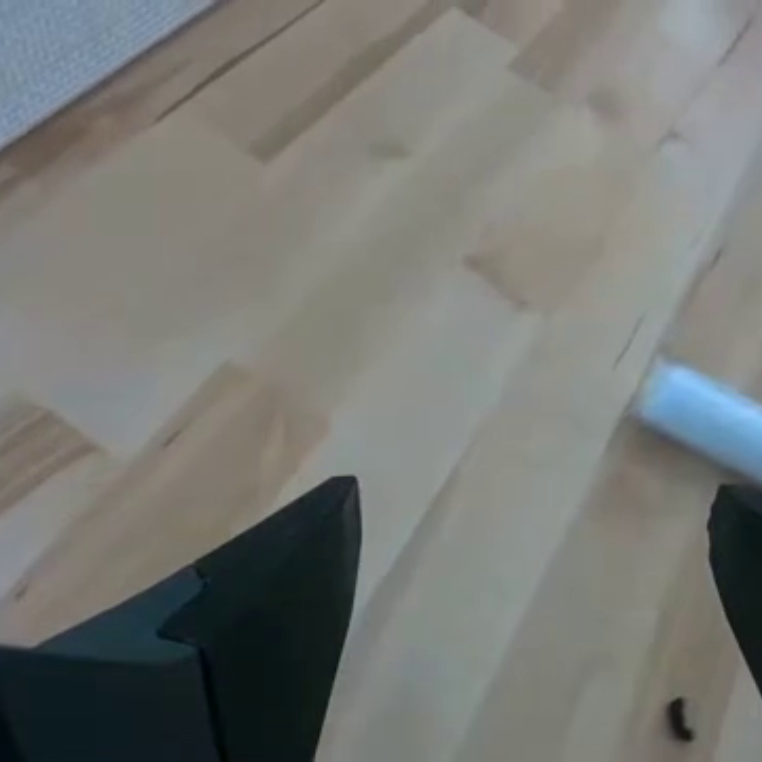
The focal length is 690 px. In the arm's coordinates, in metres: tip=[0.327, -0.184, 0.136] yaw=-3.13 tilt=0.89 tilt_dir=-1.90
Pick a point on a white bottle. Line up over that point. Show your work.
White bottle: pixel (691, 409)
Spot straight below the gripper: (356, 620)
Gap right in the picture ≈ 0.115 m
Gap up in the picture ≈ 0.079 m
Picture right, in the arm's axes = (cos(yaw), sin(yaw)) = (cos(-3.13), sin(-3.13)) = (-1.000, -0.012)
Picture up, in the arm's axes = (-sin(yaw), cos(yaw)) = (0.012, -1.000)
Move = gap right × picture right + gap up × picture up = 0.115 × (-1.000, -0.012) + 0.079 × (0.012, -1.000) = (-0.114, -0.080) m
Target = tip + move = (0.327, -0.184) + (-0.114, -0.080) = (0.213, -0.264) m
Length of the move = √((-0.114)² + (-0.080)²) = 0.139 m
Already lined up (within 0.02 m)? 0.139 ≥ 0.02, so no
